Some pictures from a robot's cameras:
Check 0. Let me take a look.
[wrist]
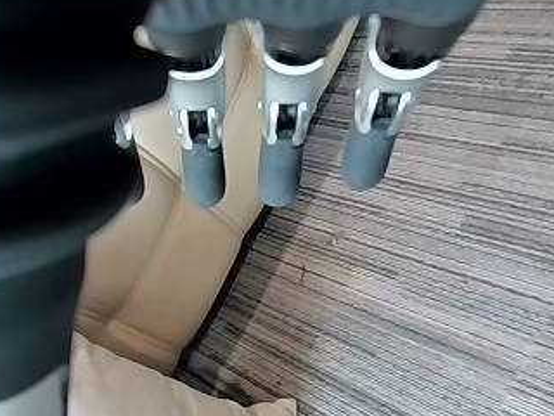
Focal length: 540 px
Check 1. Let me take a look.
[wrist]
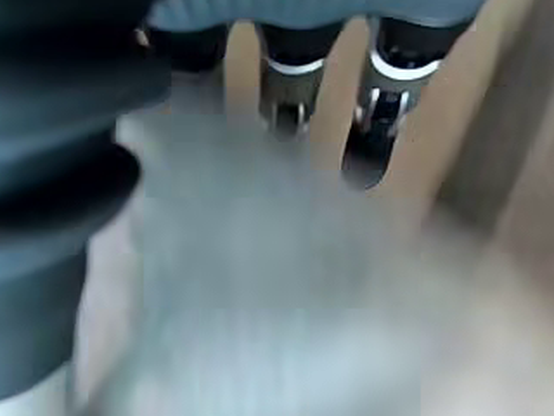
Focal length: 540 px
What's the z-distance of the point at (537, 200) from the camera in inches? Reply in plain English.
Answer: Roughly 14.7 inches from the viewpoint.
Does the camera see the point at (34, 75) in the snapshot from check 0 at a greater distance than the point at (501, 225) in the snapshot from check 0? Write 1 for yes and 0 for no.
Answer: 0
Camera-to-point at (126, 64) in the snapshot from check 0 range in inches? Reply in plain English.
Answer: Around 2.5 inches.
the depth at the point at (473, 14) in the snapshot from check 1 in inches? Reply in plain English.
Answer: 3.9 inches.
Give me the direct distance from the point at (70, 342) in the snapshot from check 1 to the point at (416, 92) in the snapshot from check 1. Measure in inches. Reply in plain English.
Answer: Close to 4.0 inches.
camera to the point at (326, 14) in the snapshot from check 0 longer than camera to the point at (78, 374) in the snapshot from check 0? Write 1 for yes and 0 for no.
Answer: 0
